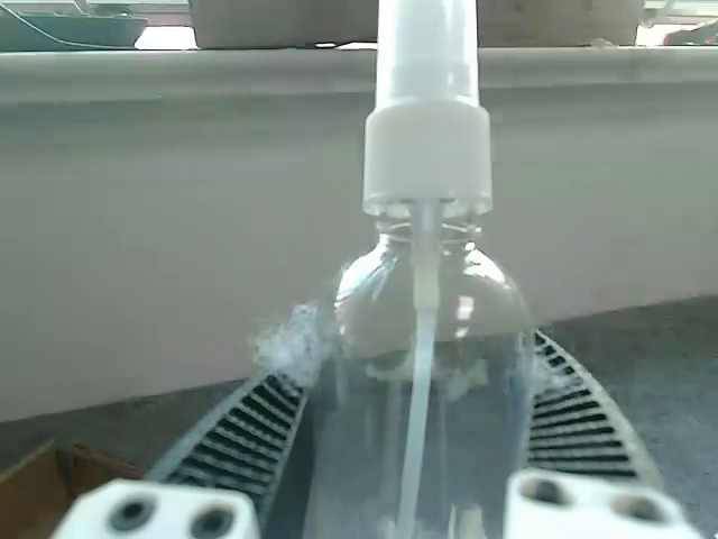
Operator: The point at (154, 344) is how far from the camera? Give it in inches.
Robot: 16.2 in from the camera.
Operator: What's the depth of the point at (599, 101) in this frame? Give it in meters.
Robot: Around 0.461 m.
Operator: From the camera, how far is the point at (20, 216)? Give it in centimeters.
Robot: Looks like 35.6 cm.
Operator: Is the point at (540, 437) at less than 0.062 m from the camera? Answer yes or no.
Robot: no
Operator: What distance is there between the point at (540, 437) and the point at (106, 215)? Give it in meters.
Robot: Estimated: 0.362 m.
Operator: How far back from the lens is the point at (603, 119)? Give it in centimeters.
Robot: It's about 47.1 cm away.
